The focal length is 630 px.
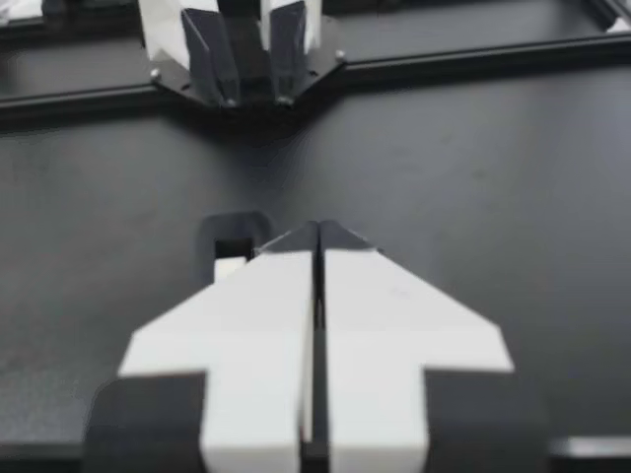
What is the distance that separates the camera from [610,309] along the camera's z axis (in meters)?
0.46

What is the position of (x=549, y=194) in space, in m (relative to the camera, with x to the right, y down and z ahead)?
(0.206, -0.044, 0.545)

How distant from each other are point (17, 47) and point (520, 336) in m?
0.67

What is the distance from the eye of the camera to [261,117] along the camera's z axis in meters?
0.64

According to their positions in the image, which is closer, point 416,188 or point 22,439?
point 22,439

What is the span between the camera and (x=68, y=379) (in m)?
0.43

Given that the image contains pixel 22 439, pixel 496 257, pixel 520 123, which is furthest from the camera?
pixel 520 123

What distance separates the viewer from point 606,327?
445mm

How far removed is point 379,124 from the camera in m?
0.63

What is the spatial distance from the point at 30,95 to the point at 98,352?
0.35 m

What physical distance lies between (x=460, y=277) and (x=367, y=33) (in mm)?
394

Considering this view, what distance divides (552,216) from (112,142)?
41.9 cm

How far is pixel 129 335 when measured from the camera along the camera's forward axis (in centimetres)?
45.7

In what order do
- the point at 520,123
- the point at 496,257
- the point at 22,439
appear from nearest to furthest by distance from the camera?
the point at 22,439
the point at 496,257
the point at 520,123

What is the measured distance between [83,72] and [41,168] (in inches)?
6.77

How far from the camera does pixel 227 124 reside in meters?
0.64

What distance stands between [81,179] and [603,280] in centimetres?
45.8

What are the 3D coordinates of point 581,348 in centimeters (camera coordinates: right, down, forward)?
(18.6, 7.1, 43.4)

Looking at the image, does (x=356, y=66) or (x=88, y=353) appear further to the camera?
(x=356, y=66)

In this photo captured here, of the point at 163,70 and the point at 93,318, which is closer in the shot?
the point at 93,318

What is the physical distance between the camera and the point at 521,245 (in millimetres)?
503

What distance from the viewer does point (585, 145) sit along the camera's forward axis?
1.944 feet

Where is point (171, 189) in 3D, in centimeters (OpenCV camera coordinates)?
(-12.8, -5.1, 57.0)
